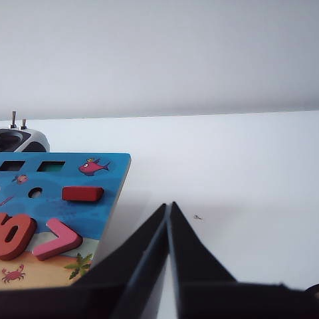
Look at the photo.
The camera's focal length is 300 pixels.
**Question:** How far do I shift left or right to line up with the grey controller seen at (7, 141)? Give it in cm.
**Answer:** My estimate is 21.9 centimeters left.

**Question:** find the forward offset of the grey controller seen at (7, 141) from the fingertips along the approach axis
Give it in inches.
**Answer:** Estimated 9.8 inches.

